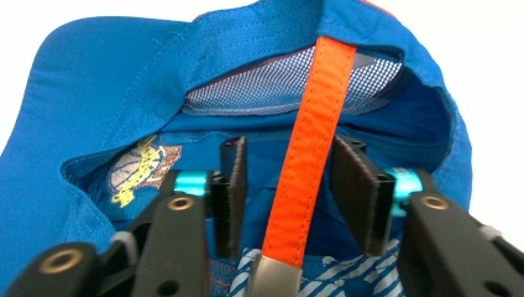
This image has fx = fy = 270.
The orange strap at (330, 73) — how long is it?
around 2.9 inches
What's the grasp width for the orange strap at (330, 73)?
Looks like 0.5 inches.
